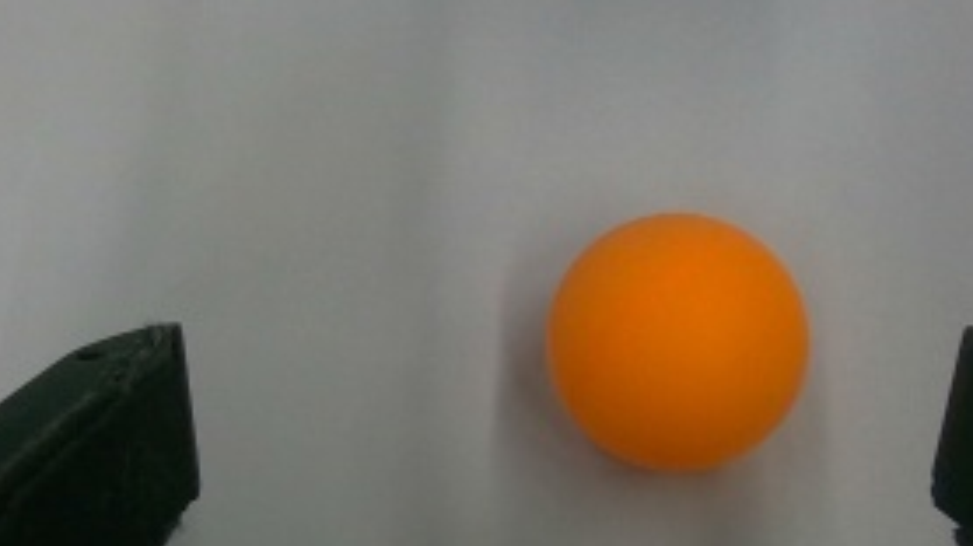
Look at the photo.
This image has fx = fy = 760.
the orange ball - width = 1.5in.
